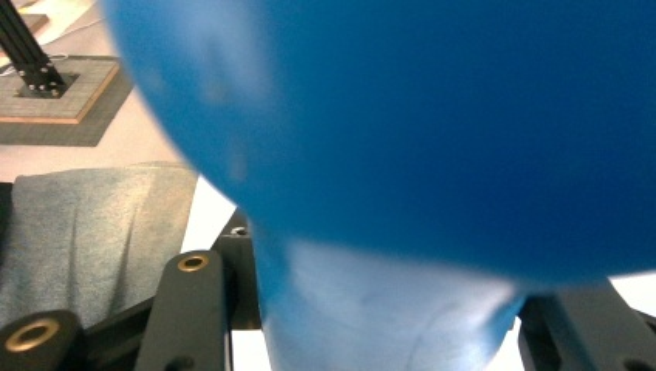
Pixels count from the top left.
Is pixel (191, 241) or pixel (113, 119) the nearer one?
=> It's pixel (191, 241).
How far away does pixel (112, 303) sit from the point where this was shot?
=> About 32.0 centimetres from the camera.
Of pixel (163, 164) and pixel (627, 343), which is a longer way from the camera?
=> Pixel (163, 164) is farther.
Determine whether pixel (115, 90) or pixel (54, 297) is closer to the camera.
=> Going with pixel (54, 297).
